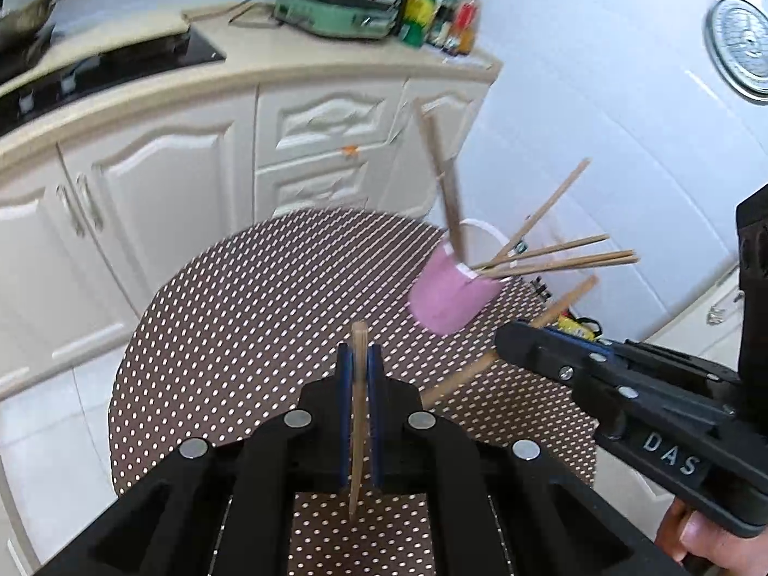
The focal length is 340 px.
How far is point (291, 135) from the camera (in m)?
0.701
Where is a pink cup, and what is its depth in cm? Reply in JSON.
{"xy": [446, 295], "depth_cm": 32.0}
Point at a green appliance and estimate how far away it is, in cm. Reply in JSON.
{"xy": [331, 2], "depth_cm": 61.2}
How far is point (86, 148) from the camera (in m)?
0.409
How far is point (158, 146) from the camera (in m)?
0.514
